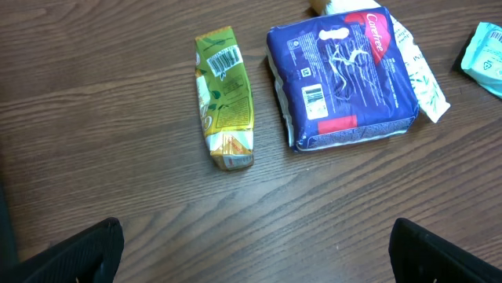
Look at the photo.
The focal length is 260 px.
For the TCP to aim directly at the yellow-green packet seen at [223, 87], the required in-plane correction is 27 mm to the left and 9 mm up.
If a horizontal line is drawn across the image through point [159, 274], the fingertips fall above it.
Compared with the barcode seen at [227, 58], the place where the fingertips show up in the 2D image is lower.
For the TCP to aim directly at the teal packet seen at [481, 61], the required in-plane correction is 276 mm to the right and 25 mm up.
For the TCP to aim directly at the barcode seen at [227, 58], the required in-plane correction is 23 mm to the left and 36 mm up.
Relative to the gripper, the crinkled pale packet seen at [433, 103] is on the right.
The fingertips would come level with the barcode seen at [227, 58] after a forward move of 183 mm.
